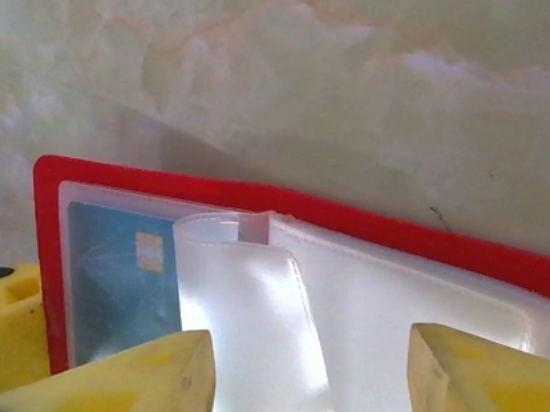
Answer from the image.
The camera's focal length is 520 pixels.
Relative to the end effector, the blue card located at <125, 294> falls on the left.
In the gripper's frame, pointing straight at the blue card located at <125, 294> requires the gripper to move down.
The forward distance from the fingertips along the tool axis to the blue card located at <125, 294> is 4.7 centimetres.
